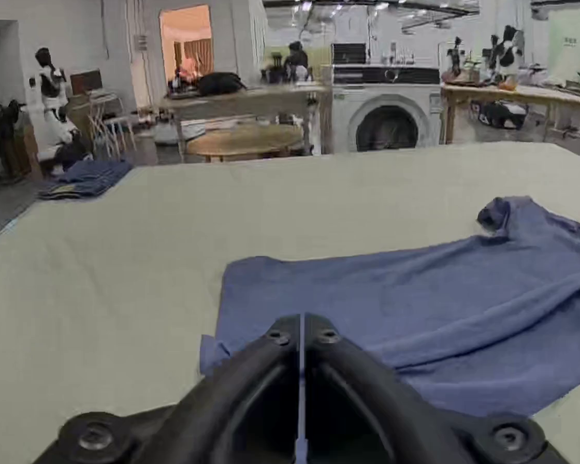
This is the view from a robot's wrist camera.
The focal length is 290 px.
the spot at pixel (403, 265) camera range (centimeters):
39.9
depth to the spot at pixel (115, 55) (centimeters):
441.1
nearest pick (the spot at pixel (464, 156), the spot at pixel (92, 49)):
spot at pixel (464, 156)
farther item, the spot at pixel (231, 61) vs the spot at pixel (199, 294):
spot at pixel (231, 61)
